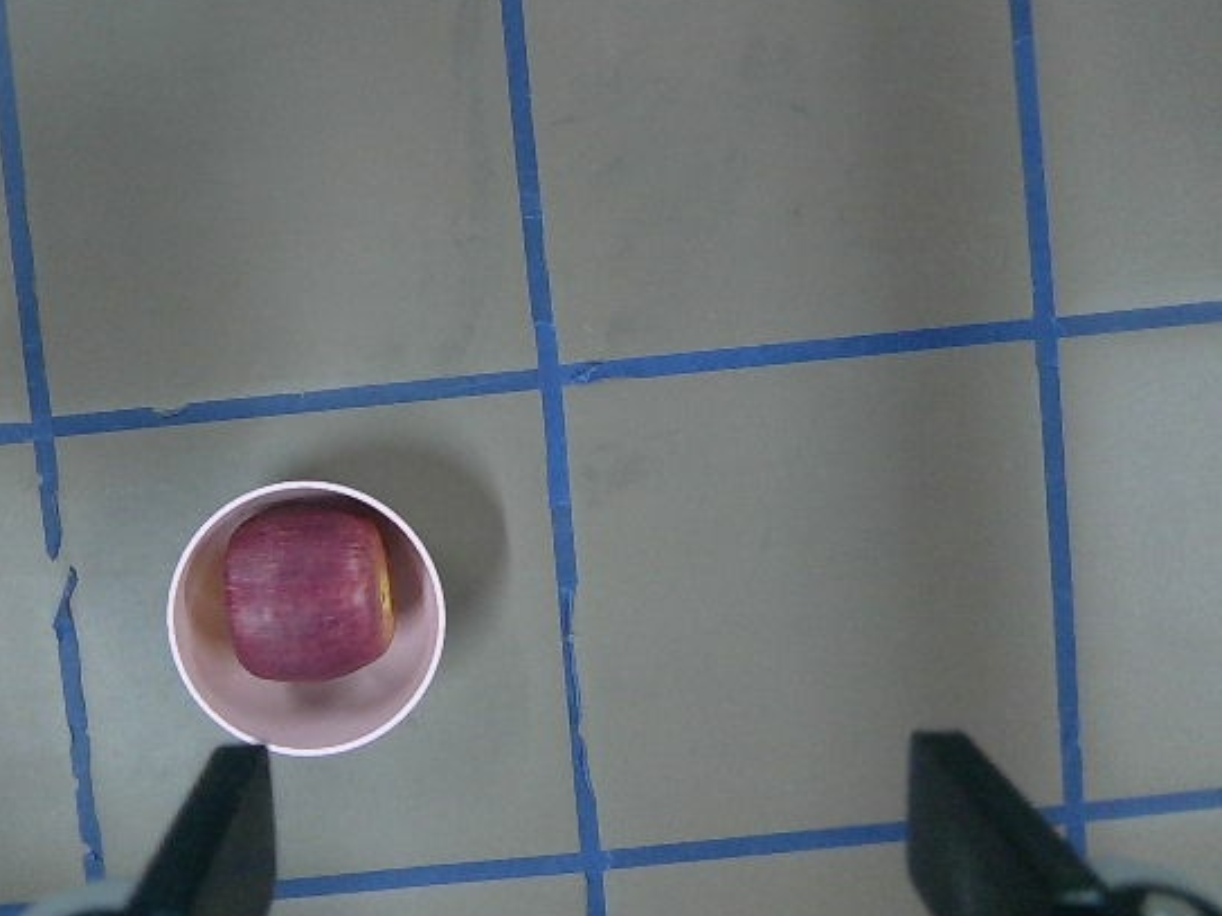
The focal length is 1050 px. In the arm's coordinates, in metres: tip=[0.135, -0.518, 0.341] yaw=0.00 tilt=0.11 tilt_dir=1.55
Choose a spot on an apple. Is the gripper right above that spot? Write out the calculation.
Apple: at (309, 590)
Spot straight below the gripper: (538, 512)
Error right in the image ≈ -0.099 m
Error up in the image ≈ -0.025 m
Image right, in the arm's axes = (cos(yaw), sin(yaw)) = (cos(0.00), sin(0.00)) = (1.000, 0.000)
Image up, in the arm's axes = (-sin(yaw), cos(yaw)) = (0.000, 1.000)
Move = error right · image right + error up · image up = -0.099 · (1.000, 0.000) + (-0.025) · (0.000, 1.000) = (-0.099, -0.025) m
New position = tip + move = (0.135, -0.518) + (-0.099, -0.025) = (0.036, -0.543) m
Length of the move = √((-0.099)² + (-0.025)²) = 0.102 m
Lined up (within 0.02 m)? 0.102 ≥ 0.02, so no
